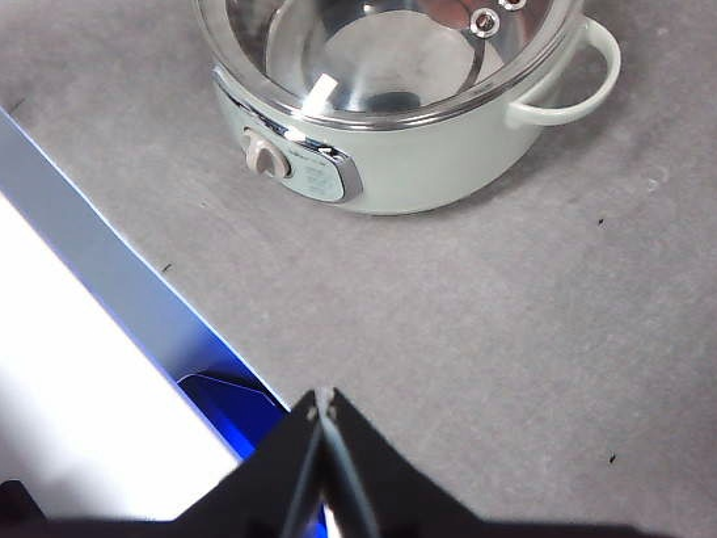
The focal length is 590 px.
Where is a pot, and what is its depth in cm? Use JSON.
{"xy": [445, 162], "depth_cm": 36.1}
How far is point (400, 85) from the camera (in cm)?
43.6
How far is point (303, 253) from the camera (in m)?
0.456
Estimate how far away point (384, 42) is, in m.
0.453
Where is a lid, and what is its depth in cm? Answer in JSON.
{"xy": [379, 45], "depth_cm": 45.3}
